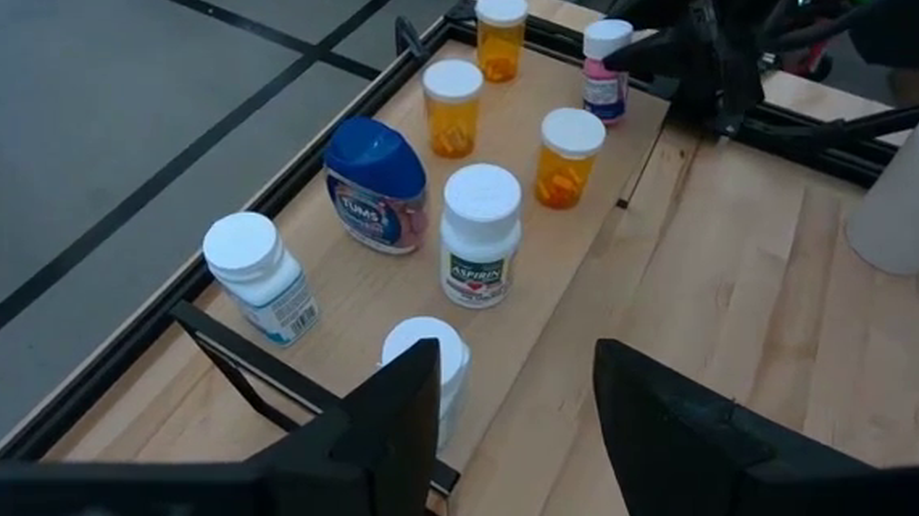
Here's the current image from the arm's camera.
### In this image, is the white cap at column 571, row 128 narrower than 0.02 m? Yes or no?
No.

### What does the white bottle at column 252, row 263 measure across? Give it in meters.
Somewhere near 0.038 m.

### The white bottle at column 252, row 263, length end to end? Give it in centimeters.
8.7 cm.

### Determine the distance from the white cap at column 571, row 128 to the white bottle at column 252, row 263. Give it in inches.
Just about 9.0 in.

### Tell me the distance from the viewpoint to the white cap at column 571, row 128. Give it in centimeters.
That's 36.5 cm.

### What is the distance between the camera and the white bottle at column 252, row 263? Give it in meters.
0.276 m from the camera.

